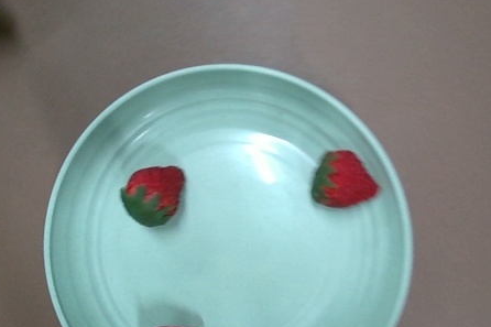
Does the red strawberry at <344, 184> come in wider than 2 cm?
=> yes
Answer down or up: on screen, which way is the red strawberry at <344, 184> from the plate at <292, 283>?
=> up
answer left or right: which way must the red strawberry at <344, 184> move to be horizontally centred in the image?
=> left
